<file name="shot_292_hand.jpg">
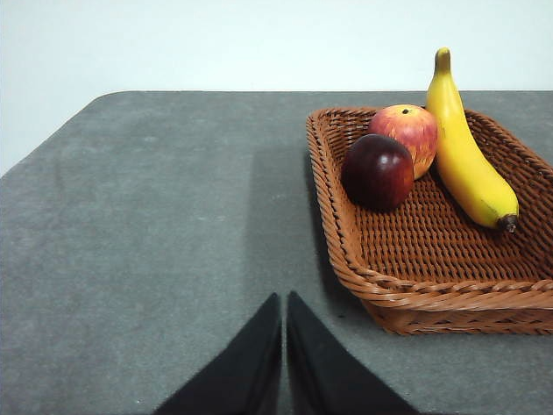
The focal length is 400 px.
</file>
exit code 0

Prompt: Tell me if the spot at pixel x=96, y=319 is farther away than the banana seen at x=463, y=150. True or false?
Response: false

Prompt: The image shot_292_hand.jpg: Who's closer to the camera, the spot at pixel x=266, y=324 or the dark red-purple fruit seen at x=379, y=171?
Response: spot at pixel x=266, y=324

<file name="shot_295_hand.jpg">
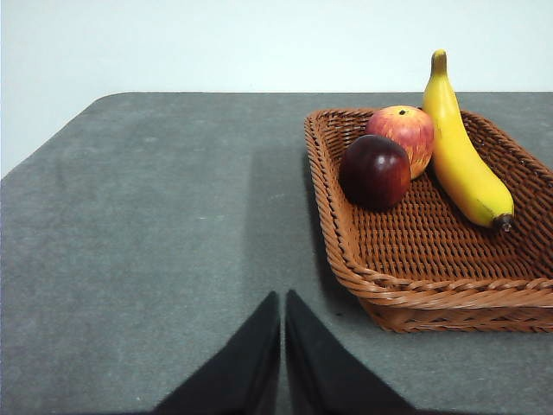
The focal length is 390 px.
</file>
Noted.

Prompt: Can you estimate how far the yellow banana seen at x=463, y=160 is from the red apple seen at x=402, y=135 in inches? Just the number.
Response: 2.3

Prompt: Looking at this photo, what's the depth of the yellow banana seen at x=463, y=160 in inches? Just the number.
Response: 14.2

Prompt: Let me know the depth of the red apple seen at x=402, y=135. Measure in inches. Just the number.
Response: 14.4

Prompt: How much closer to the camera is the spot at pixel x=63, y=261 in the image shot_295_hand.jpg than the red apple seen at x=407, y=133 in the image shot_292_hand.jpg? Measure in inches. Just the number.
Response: 2.1

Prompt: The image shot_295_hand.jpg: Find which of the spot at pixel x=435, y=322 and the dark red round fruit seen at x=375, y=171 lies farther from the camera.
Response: dark red round fruit seen at x=375, y=171

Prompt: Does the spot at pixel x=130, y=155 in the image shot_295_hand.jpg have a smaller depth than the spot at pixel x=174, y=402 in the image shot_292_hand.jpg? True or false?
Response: false

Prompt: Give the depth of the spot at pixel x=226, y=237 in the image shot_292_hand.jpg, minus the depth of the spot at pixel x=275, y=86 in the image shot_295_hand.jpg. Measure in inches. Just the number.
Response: -13.9

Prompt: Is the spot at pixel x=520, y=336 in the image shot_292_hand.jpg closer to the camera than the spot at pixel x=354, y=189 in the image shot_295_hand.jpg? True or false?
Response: true

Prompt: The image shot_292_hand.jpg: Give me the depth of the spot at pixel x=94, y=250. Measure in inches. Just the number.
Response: 13.0

